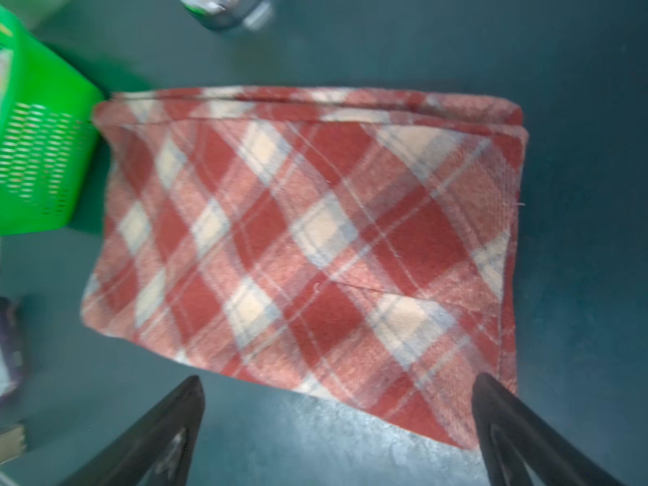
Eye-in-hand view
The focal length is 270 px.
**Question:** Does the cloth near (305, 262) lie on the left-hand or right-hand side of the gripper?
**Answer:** Left

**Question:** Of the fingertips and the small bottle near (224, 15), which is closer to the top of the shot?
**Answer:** The small bottle near (224, 15)

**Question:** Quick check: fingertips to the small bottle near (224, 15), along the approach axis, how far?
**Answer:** Roughly 282 mm

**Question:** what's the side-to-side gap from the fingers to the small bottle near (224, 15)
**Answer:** Left 110 mm

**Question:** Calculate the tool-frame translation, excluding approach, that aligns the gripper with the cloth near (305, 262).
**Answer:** Left 19 mm, then down 20 mm

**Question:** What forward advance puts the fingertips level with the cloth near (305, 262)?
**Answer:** Roughly 118 mm

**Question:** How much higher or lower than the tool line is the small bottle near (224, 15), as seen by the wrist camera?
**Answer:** Up 155 mm

